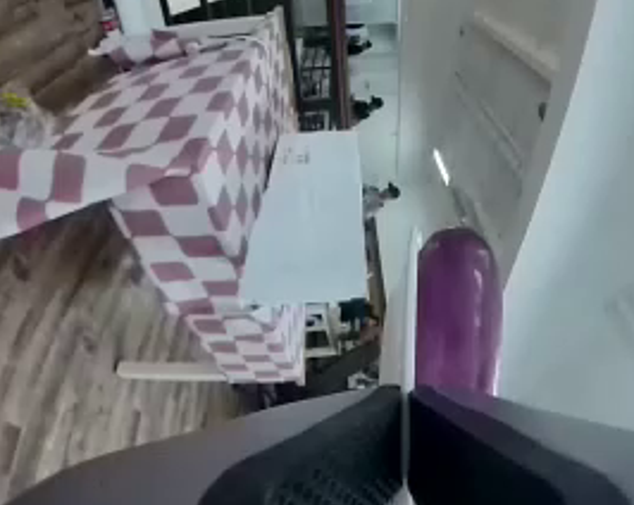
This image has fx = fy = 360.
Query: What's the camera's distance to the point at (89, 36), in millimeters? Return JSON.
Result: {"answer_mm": 1191}
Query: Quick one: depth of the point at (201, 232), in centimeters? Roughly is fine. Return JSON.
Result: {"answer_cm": 70}
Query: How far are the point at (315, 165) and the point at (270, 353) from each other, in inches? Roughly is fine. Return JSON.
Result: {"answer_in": 23}
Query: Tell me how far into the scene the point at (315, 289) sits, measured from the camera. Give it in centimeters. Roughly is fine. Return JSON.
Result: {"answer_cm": 69}
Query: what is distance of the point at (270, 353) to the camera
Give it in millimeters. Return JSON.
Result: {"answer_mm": 1122}
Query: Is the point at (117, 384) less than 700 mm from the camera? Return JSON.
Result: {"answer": false}
